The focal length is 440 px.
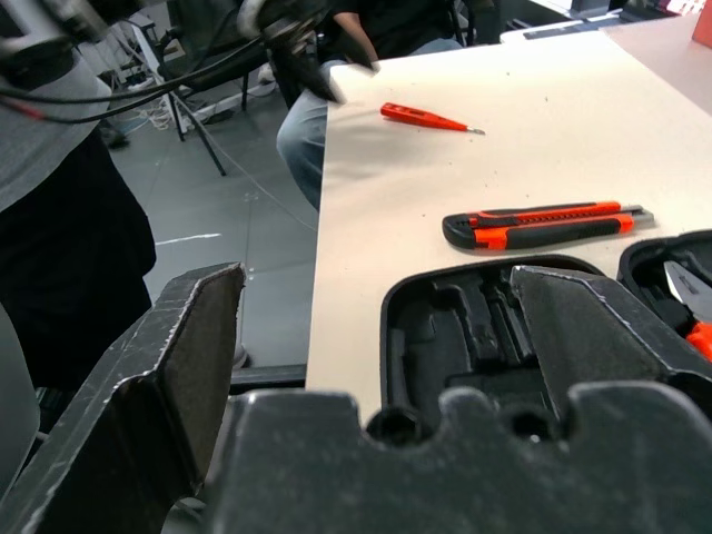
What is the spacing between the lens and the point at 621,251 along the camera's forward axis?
0.303 metres

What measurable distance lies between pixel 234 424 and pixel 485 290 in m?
0.246

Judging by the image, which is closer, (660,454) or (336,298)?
(660,454)

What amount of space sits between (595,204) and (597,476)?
1.085 feet

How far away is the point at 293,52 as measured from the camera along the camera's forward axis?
15.30 inches

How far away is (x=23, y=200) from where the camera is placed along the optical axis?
474 millimetres

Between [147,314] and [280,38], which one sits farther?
[280,38]

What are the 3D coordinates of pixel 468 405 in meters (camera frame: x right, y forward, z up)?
(0.014, 0.052, -0.017)

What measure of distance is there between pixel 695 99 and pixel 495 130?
199 millimetres

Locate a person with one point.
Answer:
(67,200)

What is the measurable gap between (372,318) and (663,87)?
1.396ft

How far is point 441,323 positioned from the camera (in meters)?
0.277

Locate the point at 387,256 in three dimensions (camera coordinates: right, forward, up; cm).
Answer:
(2.7, 33.7, 0.6)

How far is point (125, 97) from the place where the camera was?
39.5 cm

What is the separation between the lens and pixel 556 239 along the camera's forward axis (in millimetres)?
317

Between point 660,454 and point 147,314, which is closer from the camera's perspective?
point 660,454

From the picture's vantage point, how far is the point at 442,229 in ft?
1.148

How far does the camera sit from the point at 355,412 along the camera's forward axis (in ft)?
0.173
